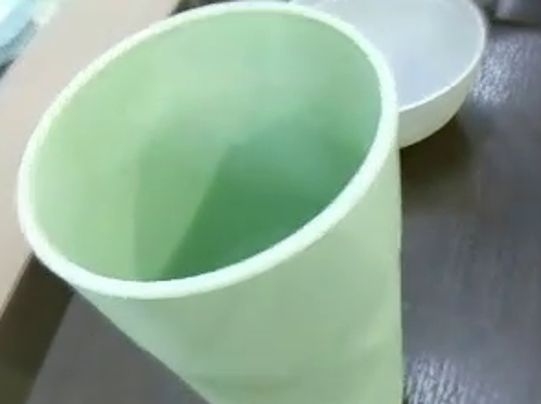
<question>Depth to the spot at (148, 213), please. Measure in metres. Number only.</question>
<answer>0.200</answer>
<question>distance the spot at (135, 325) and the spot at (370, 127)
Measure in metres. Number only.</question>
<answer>0.073</answer>
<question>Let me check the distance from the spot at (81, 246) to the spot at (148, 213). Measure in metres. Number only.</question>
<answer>0.037</answer>
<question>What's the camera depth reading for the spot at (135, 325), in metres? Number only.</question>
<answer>0.136</answer>
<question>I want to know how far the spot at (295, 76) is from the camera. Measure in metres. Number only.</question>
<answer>0.177</answer>
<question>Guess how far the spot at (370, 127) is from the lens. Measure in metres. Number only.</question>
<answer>0.160</answer>
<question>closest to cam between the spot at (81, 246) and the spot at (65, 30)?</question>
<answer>spot at (81, 246)</answer>
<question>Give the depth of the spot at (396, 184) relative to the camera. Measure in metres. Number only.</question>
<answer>0.147</answer>
